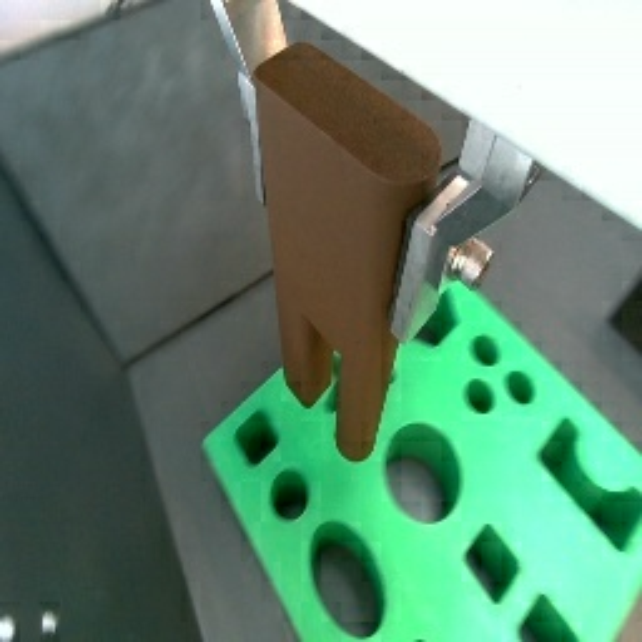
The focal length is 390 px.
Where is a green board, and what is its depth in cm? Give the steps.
Pixel: (537, 532)
Opposite edges: (277, 589), (609, 423)
Apparent size = √((609 − 277)² + (589 − 423)²) = 371 px
Real size ≈ 24.3 cm
Distance = focal length × real size ÷ apparent size = 390 × 24.3 ÷ 371 = 25.5 cm
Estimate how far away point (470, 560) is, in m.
0.276
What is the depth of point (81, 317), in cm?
33.7
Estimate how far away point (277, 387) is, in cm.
29.9
